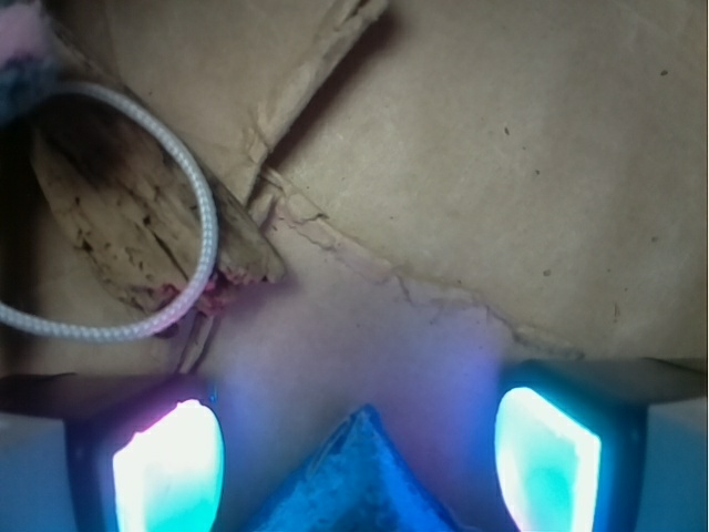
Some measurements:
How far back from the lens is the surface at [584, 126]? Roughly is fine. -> 6 cm
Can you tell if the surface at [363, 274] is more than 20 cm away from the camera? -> No
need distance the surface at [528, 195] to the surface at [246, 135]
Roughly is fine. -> 5 cm
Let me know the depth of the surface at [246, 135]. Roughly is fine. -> 6 cm
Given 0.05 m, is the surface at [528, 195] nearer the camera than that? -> No
